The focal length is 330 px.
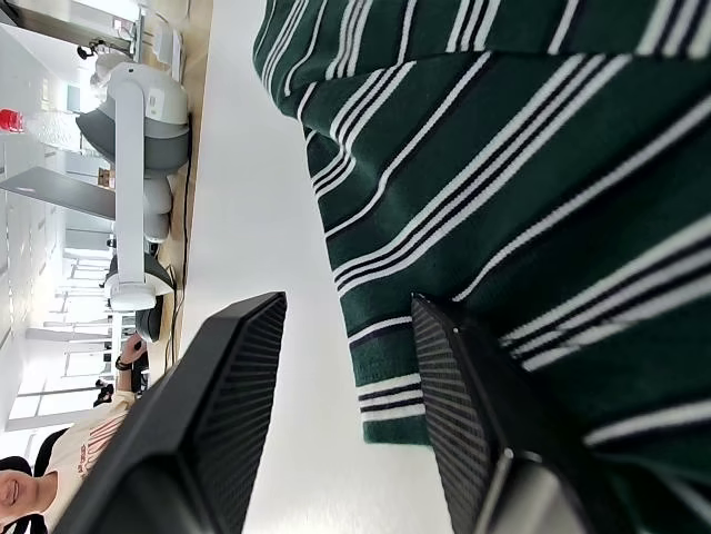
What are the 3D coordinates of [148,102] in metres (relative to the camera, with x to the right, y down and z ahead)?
(-0.232, -0.201, 0.371)

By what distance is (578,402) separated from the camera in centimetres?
6.5

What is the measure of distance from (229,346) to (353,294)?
58 mm

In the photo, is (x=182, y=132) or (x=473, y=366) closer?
(x=473, y=366)

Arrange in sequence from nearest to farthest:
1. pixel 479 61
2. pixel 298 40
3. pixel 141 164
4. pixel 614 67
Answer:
1. pixel 614 67
2. pixel 479 61
3. pixel 298 40
4. pixel 141 164

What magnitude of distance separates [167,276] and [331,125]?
44.5 centimetres

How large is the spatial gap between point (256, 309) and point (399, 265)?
46mm

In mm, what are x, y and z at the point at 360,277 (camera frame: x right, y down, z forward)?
(1, -3, 116)

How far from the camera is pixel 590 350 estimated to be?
6.4cm

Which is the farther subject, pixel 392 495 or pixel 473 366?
pixel 392 495

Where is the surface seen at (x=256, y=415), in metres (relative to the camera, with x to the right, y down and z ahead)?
(-0.023, 0.029, 0.075)

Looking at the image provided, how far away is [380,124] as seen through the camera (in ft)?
0.366

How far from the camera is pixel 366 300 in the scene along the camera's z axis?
0.113 m

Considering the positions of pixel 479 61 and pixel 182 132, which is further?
pixel 182 132

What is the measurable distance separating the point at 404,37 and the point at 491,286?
0.081 meters

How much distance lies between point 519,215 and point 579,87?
0.026 meters

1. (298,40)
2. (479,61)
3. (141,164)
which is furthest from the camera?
(141,164)

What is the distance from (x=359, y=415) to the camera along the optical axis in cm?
11.1

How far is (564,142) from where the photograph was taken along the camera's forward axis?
69 millimetres

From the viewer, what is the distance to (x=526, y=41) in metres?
0.074

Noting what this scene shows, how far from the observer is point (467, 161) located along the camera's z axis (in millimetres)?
88

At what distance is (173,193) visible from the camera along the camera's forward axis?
18.55 inches

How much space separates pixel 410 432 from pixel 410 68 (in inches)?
4.22
